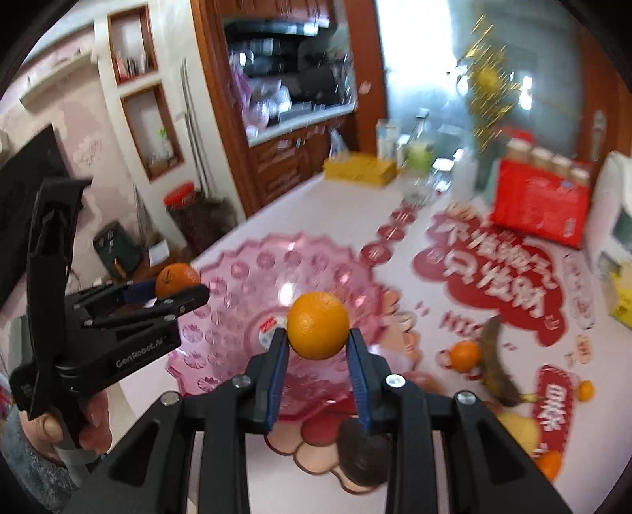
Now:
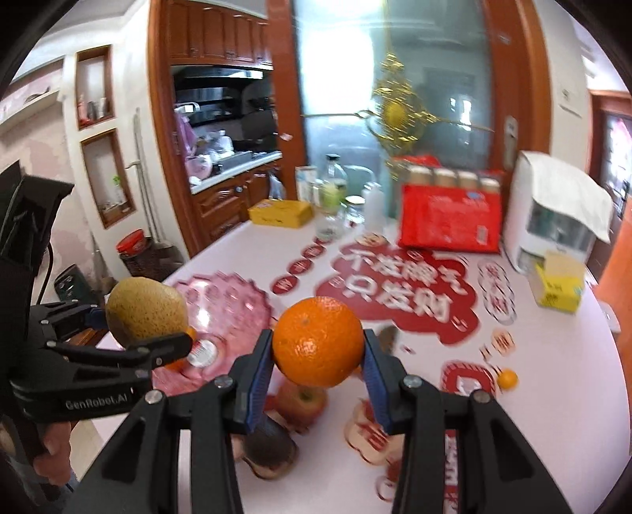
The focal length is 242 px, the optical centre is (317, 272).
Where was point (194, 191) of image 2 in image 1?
[251, 143]
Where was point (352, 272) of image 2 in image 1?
[449, 248]
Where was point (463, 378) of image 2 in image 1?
[551, 384]
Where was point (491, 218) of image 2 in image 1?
[578, 212]
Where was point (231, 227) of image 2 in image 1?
[289, 181]
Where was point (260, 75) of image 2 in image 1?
[315, 32]
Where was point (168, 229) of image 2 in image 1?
[220, 182]
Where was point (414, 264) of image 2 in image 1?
[508, 248]
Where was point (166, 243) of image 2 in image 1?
[218, 197]
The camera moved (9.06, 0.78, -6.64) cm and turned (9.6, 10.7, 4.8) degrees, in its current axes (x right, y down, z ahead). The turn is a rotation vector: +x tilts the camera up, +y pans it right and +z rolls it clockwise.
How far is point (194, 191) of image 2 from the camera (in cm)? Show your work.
Same point in image 1: (251, 143)
Lens distortion: too large to triangulate
Depth ≈ 125.1 cm
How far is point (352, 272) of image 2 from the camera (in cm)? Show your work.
Same point in image 1: (449, 248)
Lens distortion: too large to triangulate
Depth ≈ 51.2 cm
